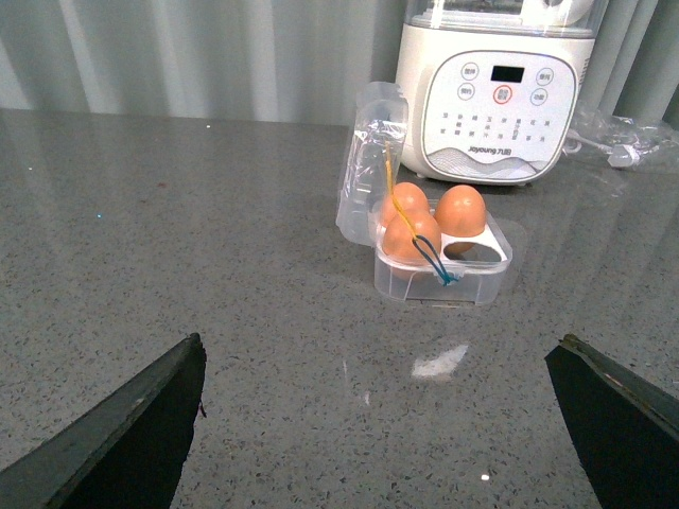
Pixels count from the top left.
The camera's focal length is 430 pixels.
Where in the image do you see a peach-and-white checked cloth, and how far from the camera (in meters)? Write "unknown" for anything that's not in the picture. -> unknown
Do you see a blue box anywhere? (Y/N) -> N
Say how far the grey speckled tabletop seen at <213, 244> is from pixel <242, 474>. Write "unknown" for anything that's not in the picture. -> About 0.224 m
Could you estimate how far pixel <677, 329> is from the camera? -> About 0.310 m
